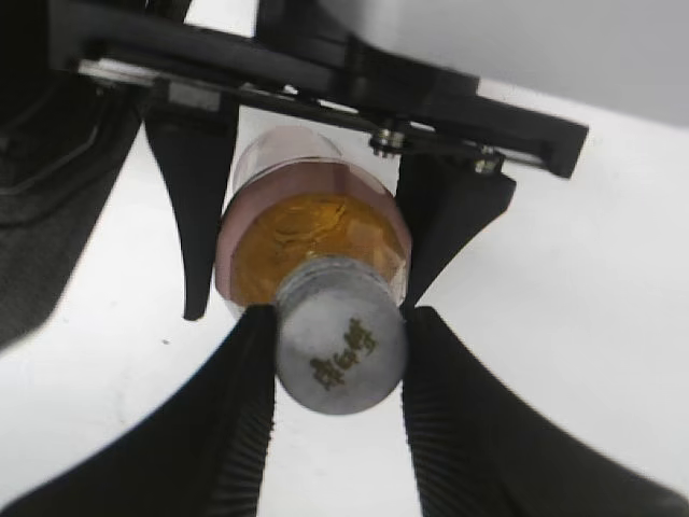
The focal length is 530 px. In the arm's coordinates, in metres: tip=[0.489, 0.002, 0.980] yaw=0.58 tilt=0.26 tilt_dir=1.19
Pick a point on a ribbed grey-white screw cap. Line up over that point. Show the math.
Ribbed grey-white screw cap: pixel (341, 345)
Spot straight below the gripper: (342, 349)
Gap right in the image ≈ -0.002 m
Gap up in the image ≈ 0.006 m
Image right, in the arm's axes = (cos(yaw), sin(yaw)) = (cos(0.58), sin(0.58)) = (0.836, 0.548)
Image up, in the arm's axes = (-sin(yaw), cos(yaw)) = (-0.548, 0.836)
Move = gap right · image right + gap up · image up = -0.002 · (0.836, 0.548) + 0.006 · (-0.548, 0.836) = (-0.005, 0.004) m
New position = tip + move = (0.489, 0.002) + (-0.005, 0.004) = (0.484, 0.006) m
Distance to move = √((-0.005)² + 0.004²) = 0.006 m
Lined up already (within 0.02 m)? 0.006 < 0.02, so yes
